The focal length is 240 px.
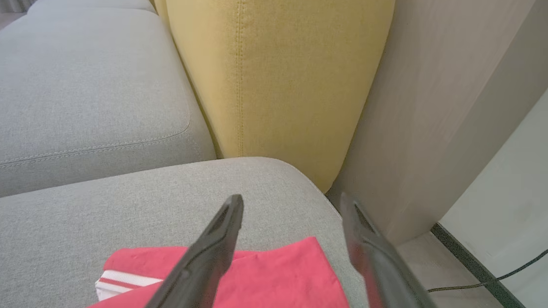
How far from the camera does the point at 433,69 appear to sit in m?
0.40

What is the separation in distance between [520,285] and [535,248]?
11.0 centimetres

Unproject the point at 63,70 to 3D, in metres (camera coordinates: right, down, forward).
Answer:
(-0.443, -0.176, 0.542)

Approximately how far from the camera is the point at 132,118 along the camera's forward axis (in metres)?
0.46

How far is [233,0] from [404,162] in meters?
0.41

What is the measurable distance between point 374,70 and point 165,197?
0.43 metres

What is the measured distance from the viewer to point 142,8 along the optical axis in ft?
4.04

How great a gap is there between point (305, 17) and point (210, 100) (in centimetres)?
25.0

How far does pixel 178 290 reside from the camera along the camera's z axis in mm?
61

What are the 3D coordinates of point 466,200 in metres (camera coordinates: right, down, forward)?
(0.507, 0.120, 0.593)

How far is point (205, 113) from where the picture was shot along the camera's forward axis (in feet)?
1.88

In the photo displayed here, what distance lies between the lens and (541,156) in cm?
44.8

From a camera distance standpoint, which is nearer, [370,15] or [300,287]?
[300,287]

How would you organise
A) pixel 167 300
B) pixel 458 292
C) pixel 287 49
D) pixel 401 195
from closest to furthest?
pixel 167 300 < pixel 287 49 < pixel 401 195 < pixel 458 292

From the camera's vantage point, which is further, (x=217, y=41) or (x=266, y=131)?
(x=266, y=131)

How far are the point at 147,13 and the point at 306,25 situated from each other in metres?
1.04

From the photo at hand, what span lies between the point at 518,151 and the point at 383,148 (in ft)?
0.96

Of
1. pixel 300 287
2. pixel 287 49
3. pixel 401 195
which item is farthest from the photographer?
pixel 401 195

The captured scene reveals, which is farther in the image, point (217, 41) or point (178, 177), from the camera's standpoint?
point (217, 41)

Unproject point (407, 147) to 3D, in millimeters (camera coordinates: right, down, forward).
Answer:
(260, -14, 464)

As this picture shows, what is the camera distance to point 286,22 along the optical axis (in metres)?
0.36

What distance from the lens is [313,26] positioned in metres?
0.38

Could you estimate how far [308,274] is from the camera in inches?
8.03
